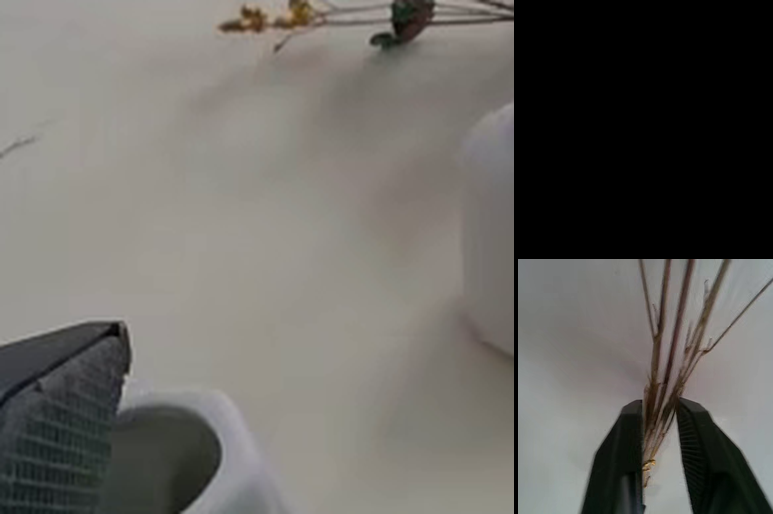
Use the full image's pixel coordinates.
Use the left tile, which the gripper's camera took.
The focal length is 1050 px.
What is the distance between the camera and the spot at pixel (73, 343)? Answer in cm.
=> 9.6
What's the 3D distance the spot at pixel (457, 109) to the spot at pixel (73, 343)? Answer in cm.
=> 44.8
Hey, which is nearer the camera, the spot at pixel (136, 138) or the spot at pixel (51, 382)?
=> spot at pixel (51, 382)
